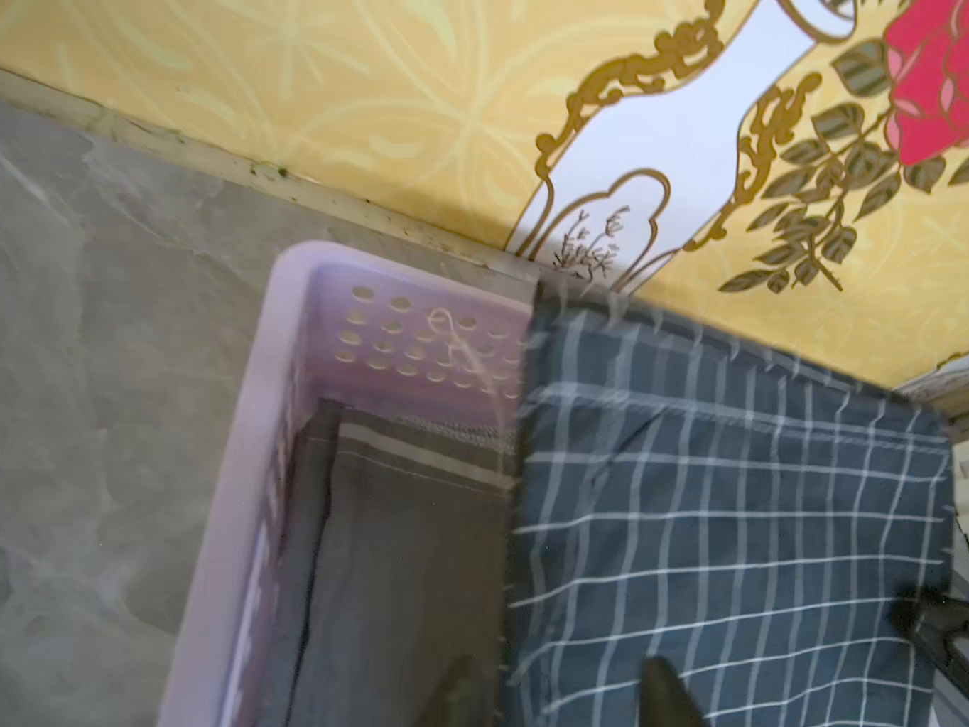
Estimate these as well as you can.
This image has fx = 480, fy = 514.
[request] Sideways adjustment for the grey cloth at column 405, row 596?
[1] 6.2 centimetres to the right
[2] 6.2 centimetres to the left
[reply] 2
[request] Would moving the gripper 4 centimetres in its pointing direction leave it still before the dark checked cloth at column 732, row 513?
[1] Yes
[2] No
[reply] 1
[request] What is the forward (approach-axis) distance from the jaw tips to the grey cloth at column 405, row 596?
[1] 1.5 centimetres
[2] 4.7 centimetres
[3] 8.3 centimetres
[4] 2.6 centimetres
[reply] 3
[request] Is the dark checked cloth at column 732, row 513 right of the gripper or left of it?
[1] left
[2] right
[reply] 2
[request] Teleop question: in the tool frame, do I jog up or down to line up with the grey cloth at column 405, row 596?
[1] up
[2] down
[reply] 2
